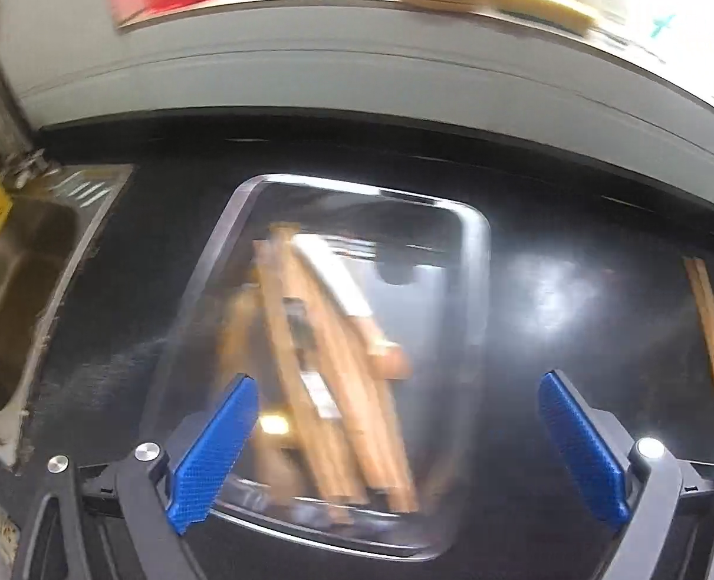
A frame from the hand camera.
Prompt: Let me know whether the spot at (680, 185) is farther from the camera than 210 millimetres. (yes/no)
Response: yes

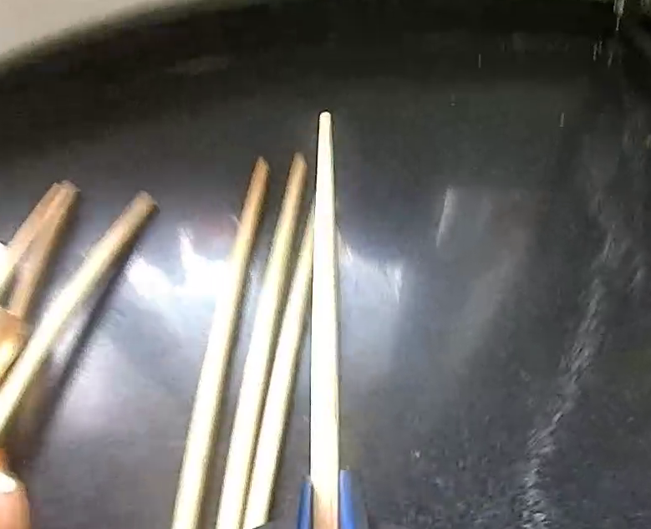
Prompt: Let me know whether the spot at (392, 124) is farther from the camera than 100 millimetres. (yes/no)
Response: yes

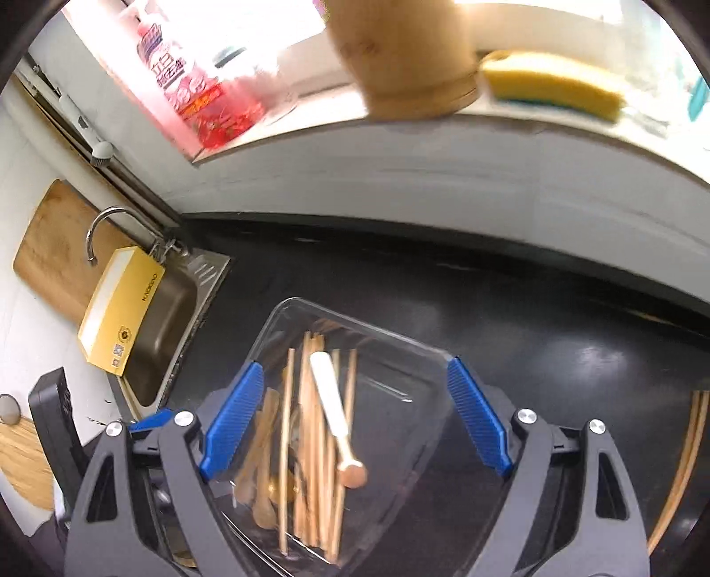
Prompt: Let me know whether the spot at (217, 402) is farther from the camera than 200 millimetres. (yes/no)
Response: no

